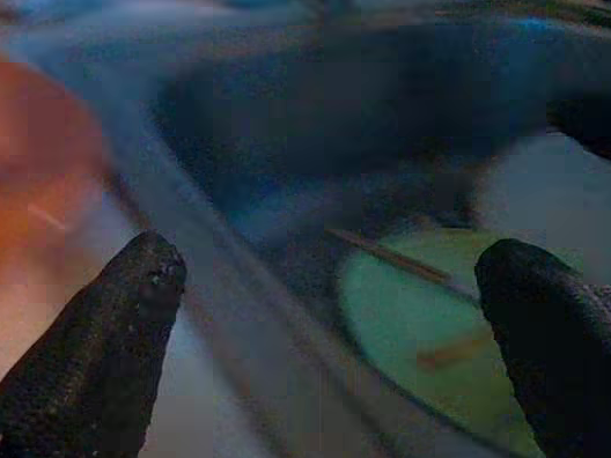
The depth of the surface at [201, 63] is 12.1 inches.
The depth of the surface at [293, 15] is 15.1 inches.
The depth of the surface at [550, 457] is 3.0 inches.
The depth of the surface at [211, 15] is 14.2 inches.
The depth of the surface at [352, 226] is 16.8 inches.
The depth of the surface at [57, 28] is 12.1 inches.
